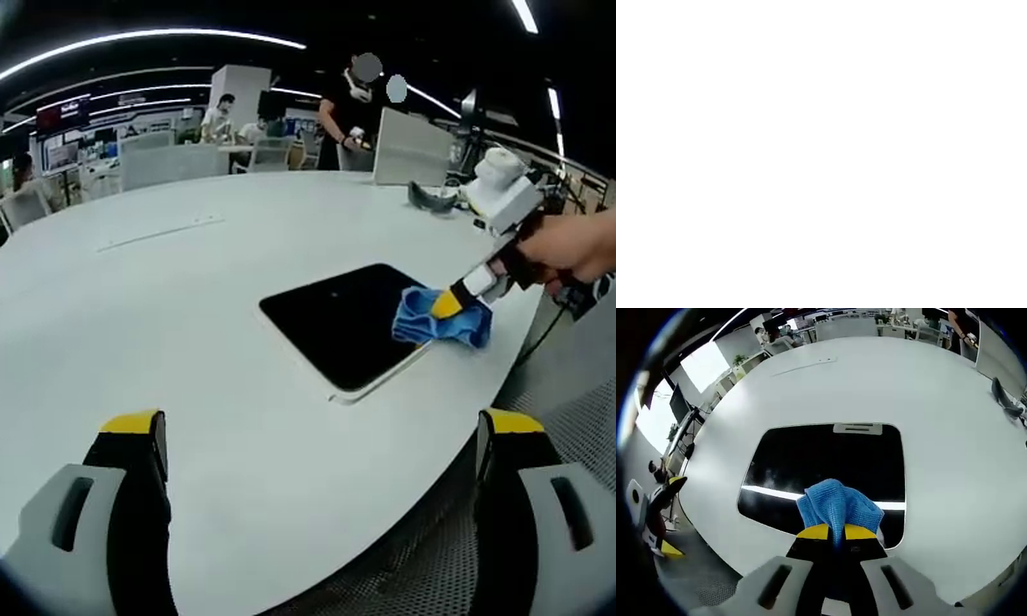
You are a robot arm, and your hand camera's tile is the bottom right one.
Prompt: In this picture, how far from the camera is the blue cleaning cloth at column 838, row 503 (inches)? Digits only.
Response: 4

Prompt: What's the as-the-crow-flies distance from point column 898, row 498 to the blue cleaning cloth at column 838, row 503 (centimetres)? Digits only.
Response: 7

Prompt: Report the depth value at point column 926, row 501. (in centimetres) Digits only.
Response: 12

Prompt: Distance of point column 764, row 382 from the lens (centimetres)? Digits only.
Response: 42

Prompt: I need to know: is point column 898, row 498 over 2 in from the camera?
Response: Yes

